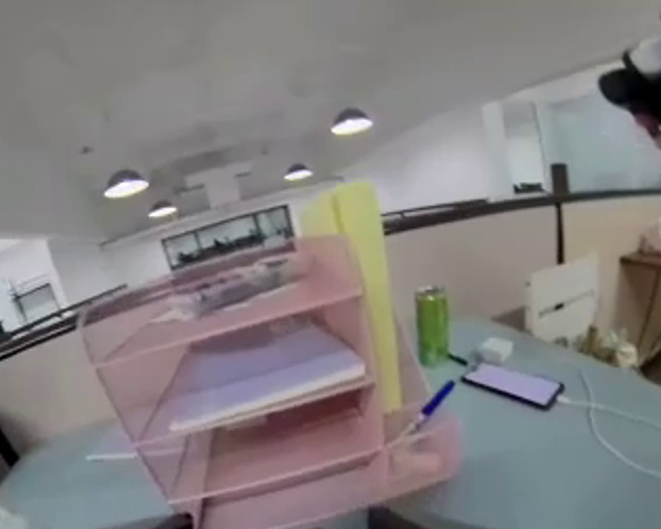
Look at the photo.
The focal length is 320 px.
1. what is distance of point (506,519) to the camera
roughly 0.230 m
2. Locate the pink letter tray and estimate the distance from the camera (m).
(252,381), 0.283 m
